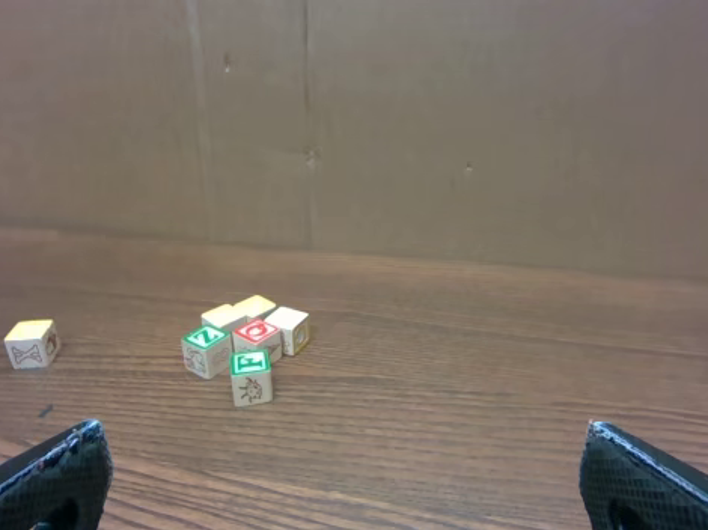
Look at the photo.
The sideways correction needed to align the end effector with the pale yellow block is 10 in to the left.
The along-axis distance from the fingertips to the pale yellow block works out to 11 in.
